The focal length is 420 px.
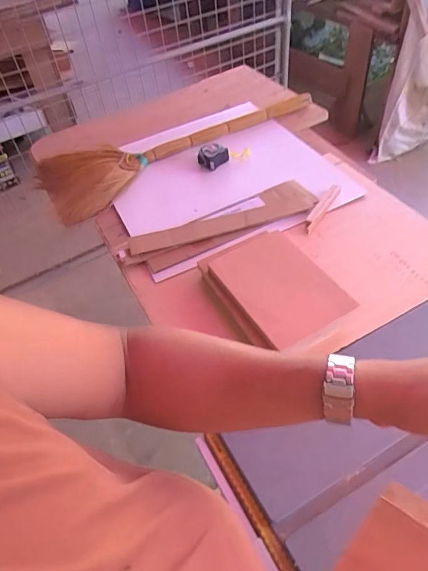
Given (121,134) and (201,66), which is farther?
(201,66)

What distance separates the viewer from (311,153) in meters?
0.966

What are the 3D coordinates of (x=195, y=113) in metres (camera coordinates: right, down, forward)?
(-0.051, -0.477, 1.193)

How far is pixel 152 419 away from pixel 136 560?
0.499 feet

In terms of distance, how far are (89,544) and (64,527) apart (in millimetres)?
20

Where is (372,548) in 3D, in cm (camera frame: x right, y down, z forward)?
(12.9, 21.4, 33.2)

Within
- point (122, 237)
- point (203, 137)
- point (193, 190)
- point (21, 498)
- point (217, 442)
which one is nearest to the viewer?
point (21, 498)

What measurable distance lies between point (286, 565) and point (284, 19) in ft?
5.142

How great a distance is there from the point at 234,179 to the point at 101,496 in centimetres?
80.6

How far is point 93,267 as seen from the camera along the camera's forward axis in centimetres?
178.5

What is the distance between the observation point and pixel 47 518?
0.197m

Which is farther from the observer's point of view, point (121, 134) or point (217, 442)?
point (121, 134)

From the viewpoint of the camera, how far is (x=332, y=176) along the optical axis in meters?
0.896

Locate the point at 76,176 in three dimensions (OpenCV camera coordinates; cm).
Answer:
(-32.3, -25.4, 100.4)

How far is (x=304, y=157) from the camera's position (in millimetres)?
960

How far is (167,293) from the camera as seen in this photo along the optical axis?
0.791 meters

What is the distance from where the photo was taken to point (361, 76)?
6.883 ft

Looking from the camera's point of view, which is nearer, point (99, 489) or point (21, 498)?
point (21, 498)

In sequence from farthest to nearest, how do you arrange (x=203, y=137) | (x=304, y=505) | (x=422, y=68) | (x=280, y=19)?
(x=422, y=68), (x=280, y=19), (x=203, y=137), (x=304, y=505)

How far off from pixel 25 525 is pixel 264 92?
1.194 m

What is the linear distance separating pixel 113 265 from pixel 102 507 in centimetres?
158.9

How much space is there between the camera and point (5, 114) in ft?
4.428

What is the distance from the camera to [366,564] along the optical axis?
32.5 cm
